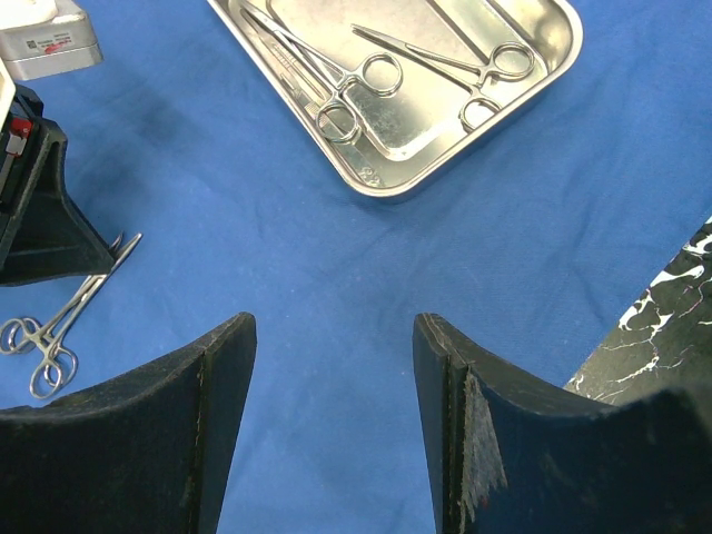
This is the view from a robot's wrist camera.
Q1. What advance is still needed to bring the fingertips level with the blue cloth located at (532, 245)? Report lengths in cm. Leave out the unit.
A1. 9.8

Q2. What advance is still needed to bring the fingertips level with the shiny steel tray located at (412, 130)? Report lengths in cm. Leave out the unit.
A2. 17.9

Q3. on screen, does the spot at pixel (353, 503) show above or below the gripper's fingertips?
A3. Below

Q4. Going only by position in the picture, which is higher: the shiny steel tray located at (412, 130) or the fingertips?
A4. The shiny steel tray located at (412, 130)

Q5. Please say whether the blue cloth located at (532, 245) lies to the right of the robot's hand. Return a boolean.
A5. True

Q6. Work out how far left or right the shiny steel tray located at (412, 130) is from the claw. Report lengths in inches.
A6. 1.9 right

